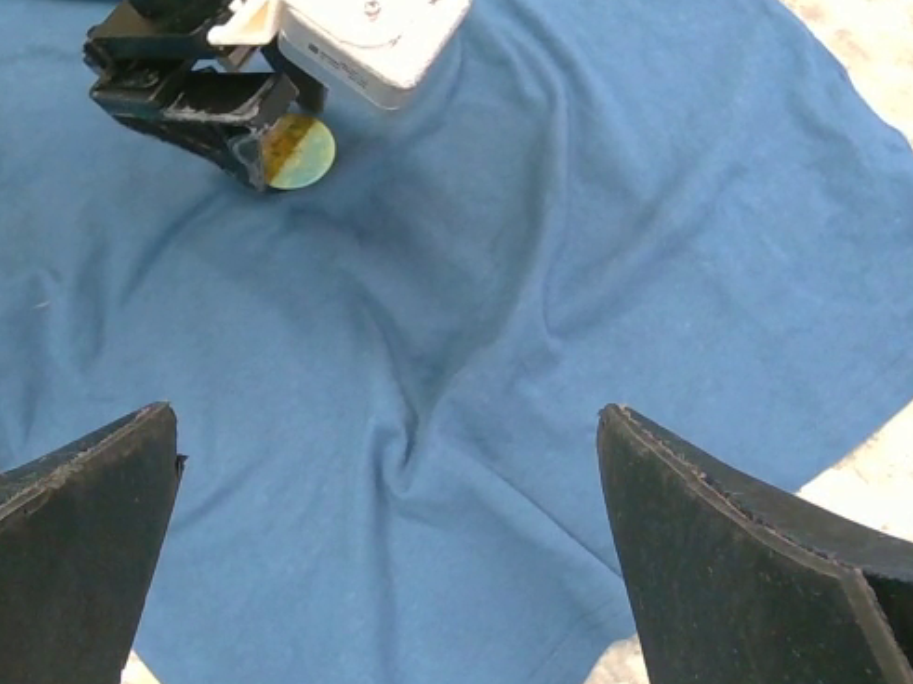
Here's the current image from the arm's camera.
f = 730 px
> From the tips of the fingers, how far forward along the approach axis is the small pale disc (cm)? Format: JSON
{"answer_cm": 22}
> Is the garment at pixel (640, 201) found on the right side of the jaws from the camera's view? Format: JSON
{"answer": true}
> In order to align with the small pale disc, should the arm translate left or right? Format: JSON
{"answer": "left"}
